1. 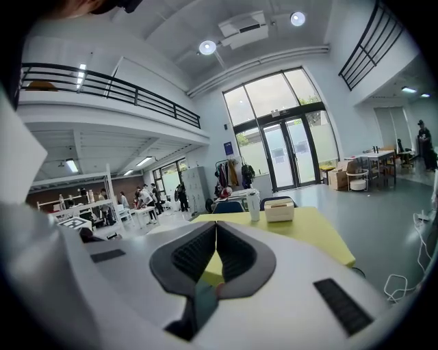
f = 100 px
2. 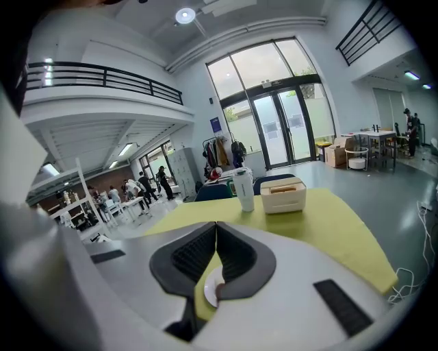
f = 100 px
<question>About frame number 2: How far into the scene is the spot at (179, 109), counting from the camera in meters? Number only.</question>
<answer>2.72</answer>
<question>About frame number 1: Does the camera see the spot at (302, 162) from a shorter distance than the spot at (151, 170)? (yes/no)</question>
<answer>Yes.</answer>
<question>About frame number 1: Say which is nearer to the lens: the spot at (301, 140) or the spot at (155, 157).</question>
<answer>spot at (301, 140)</answer>
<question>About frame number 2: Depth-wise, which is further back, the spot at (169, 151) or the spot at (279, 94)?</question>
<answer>spot at (169, 151)</answer>
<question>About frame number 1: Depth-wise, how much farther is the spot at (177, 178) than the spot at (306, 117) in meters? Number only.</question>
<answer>2.56</answer>
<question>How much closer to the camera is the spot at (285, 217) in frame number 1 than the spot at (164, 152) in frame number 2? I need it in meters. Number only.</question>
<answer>3.97</answer>
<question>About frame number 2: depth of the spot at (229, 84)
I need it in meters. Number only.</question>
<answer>2.93</answer>
